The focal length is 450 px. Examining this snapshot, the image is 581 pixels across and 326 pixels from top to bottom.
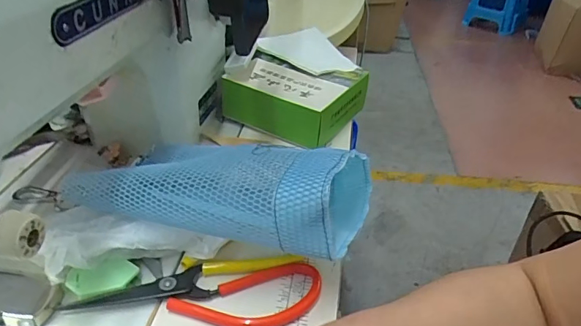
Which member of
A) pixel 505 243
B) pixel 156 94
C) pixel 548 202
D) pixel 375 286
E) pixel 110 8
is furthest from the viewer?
pixel 505 243

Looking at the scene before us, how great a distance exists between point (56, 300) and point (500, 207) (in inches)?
56.21

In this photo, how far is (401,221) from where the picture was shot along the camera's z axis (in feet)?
4.676

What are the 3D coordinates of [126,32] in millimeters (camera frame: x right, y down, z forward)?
(-109, -87, 296)

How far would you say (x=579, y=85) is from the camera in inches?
86.21

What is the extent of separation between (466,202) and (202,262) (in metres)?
1.327

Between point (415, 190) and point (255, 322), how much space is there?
1290 mm

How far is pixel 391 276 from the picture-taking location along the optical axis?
1.235 metres

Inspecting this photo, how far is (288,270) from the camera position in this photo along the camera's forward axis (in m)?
0.325

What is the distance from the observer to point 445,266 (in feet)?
4.212

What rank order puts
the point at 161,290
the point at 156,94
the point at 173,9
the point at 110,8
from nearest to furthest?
the point at 110,8
the point at 161,290
the point at 173,9
the point at 156,94

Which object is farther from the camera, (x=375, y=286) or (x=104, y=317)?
(x=375, y=286)

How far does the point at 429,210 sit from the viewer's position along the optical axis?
146.1 centimetres

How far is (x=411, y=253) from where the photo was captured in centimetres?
130.3

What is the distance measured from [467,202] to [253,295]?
131.3 centimetres

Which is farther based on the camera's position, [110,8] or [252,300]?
[252,300]

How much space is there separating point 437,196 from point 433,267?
304 mm

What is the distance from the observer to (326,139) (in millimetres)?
471

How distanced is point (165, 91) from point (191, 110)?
1.69 inches

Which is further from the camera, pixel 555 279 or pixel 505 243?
pixel 505 243

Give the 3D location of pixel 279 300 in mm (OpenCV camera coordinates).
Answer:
(-7, 97, 314)

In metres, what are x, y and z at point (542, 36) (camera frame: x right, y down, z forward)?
(1.379, -0.690, 2.435)

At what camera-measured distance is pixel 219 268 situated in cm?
32.3
